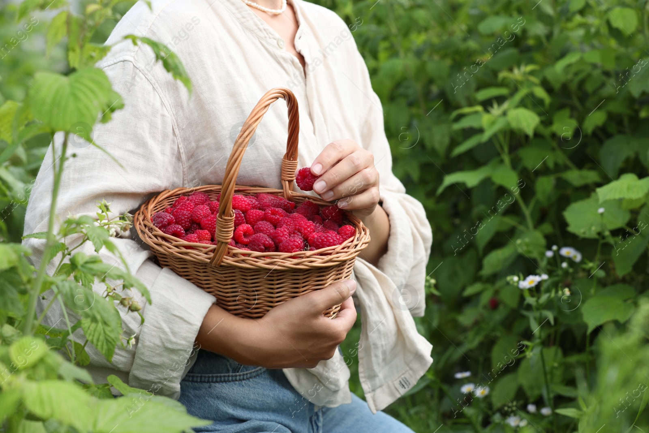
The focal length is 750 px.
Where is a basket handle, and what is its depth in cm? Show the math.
Position in the image: (237, 161)
Endpoints: (209, 263), (290, 91)
Size in pixels = √((290 − 209)² + (263 − 91)²) = 190 px
Real size ≈ 21.1 cm
Depth = focal length × real size / size in pixels = 750 × 21.1 / 190 = 83.3 cm
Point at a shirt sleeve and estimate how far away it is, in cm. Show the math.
Position in the image: (125, 194)
Endpoints: (104, 67), (151, 389)
Size in pixels = √((151 − 104)² + (389 − 67)²) = 325 px
Real size ≈ 38.8 cm
Depth = focal length × real size / size in pixels = 750 × 38.8 / 325 = 89.5 cm
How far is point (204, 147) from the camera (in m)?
0.969
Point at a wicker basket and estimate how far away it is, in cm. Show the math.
Position in the image: (245, 267)
Endpoints: (147, 201), (350, 274)
Size in pixels = √((350 − 147)² + (274 − 201)²) = 216 px
Real size ≈ 25.0 cm
Depth = focal length × real size / size in pixels = 750 × 25.0 / 216 = 86.8 cm
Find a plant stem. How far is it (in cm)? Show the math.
Position in the image: (48, 243)
Endpoints: (29, 333), (65, 134)
Size in pixels = √((65 − 29)² + (333 − 134)²) = 202 px
Real size ≈ 17.3 cm
Depth = focal length × real size / size in pixels = 750 × 17.3 / 202 = 64.2 cm
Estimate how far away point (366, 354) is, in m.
1.088
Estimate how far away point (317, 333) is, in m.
0.899
